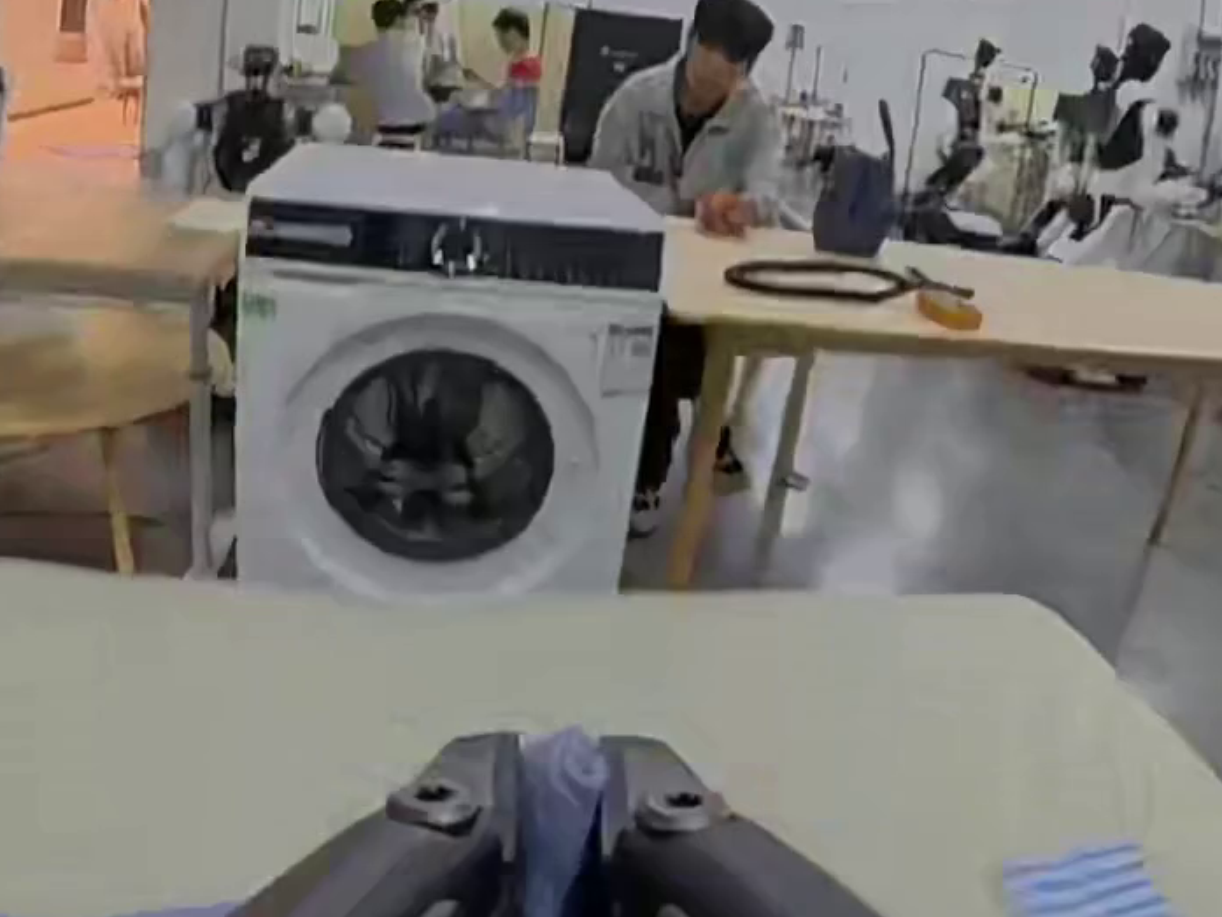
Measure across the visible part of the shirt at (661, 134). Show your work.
Real size ~ 46.8 cm
Opposite edges: (594, 128), (779, 147)
Size in the image = sqrt((779 - 594)**2 + (147 - 128)**2) = 186 px
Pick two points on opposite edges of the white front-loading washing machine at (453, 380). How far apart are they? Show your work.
Real size ~ 57.8 cm
Opposite edges: (238, 361), (646, 398)
Size in the image = sqrt((646 - 238)**2 + (398 - 361)**2) = 410 px
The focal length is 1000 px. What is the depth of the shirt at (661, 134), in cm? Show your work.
Distance from the camera = focal length * real size / size in the image = 1000 * 46.8 / 186 = 251.6 cm
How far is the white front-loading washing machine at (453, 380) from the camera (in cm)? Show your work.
Distance from the camera = focal length * real size / size in the image = 1000 * 57.8 / 410 = 141.0 cm
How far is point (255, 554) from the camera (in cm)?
142.7
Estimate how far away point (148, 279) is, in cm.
129.9
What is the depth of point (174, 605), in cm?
82.6
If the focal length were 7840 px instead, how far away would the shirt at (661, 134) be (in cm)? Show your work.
Distance from the camera = focal length * real size / size in the image = 7840 * 46.8 / 186 = 1972.6 cm
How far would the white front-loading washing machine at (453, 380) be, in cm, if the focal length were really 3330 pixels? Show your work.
Distance from the camera = focal length * real size / size in the image = 3330 * 57.8 / 410 = 469.4 cm
